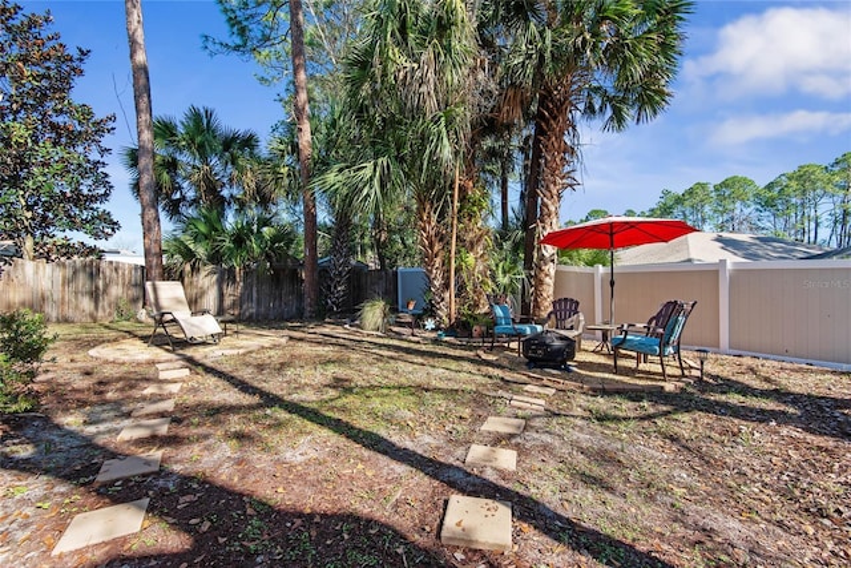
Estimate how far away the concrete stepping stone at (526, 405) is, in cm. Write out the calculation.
Edge pixels: (509, 403), (543, 410)
Actual size ≈ 33.3 cm
Size in the image = √((543 − 509)² + (410 − 403)²) = 35 px
Focal length ≈ 420 px
Distance = focal length × actual size / size in the image = 420 × 33.3 / 35 = 399.6 cm
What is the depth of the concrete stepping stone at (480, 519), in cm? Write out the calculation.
Edge pixels: (441, 524), (512, 524)
Actual size ≈ 35.0 cm
Size in the image = 512 − 441 = 71 px
Distance = focal length × actual size / size in the image = 420 × 35.0 / 71 = 207.0 cm
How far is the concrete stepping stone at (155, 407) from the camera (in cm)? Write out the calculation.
Edge pixels: (132, 412), (174, 404)
Actual size ≈ 37.7 cm
Size in the image = √((174 − 132)² + (412 − 404)²) = 43 px
Distance = focal length × actual size / size in the image = 420 × 37.7 / 43 = 368.2 cm
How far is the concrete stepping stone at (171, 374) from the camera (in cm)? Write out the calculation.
Edge pixels: (157, 376), (190, 372)
Actual size ≈ 36.6 cm
Size in the image = √((190 − 157)² + (376 − 372)²) = 33 px
Distance = focal length × actual size / size in the image = 420 × 36.6 / 33 = 465.8 cm
